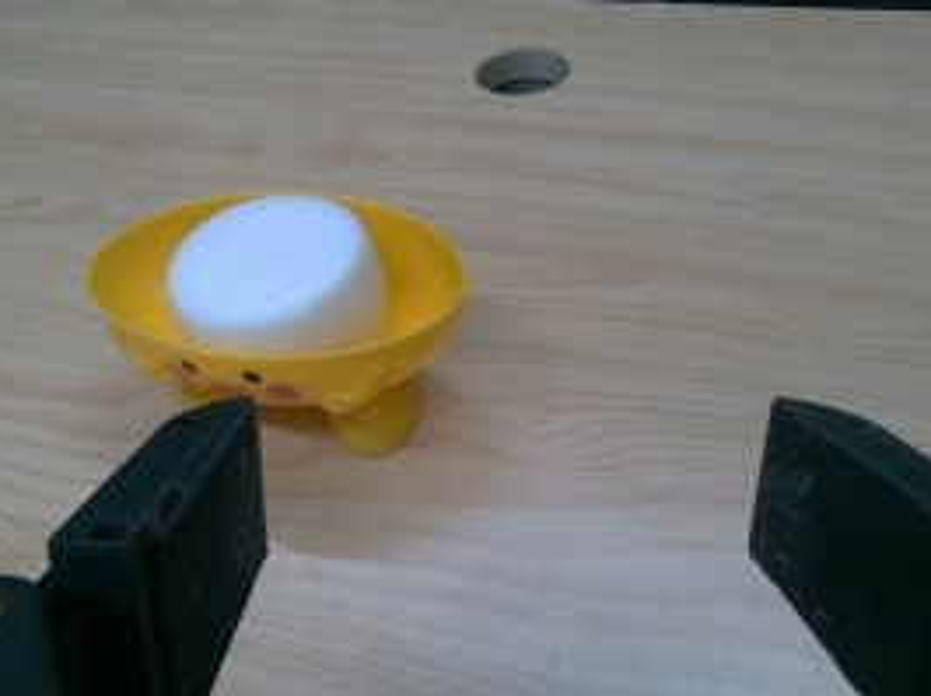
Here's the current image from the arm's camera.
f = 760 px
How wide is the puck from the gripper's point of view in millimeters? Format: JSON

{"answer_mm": 65}

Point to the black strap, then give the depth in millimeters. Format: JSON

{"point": null, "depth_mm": null}

